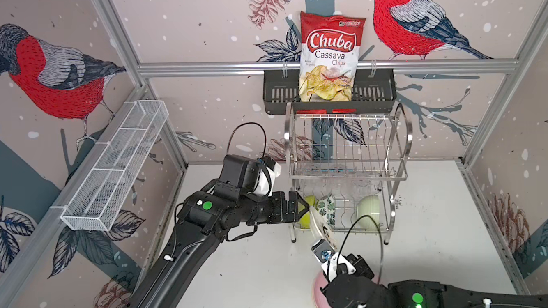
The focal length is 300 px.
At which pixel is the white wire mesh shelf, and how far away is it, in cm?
(102, 186), 74.8 cm
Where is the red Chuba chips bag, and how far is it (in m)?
(331, 46), 0.844 m
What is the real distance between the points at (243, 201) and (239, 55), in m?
0.577
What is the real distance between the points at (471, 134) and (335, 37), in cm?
70.0
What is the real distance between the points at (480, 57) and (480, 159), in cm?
42.4
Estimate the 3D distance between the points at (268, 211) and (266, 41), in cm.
58.6
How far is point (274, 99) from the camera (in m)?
0.951
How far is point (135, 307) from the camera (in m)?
0.406
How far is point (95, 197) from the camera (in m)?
0.726
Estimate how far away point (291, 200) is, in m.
0.624
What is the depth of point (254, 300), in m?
0.900
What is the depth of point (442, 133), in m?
1.180
